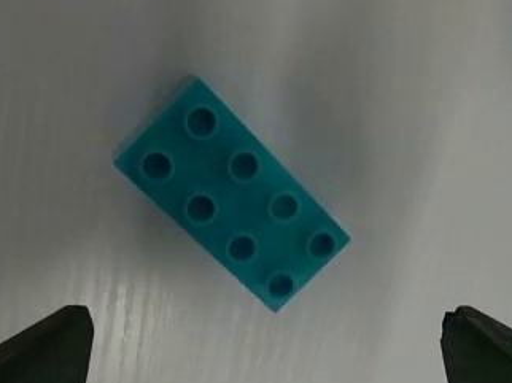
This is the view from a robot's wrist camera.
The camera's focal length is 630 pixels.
The small blue brick at [194, 161] — how long is it? Reply in plain English. About 63 mm, I think.
How wide is the small blue brick at [194, 161], so I know how far to open the claw? Reply in plain English. Somewhere near 30 mm.
